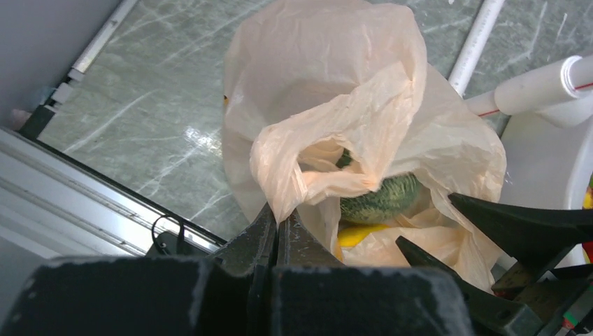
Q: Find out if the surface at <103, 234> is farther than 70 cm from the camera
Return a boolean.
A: False
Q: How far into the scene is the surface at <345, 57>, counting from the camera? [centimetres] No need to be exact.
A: About 18 cm.
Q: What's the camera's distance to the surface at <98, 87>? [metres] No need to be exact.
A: About 0.32 m.
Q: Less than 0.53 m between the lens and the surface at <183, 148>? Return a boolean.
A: True
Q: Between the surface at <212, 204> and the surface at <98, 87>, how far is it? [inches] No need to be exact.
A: About 7 in.
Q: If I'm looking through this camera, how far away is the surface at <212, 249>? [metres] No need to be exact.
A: About 0.33 m.
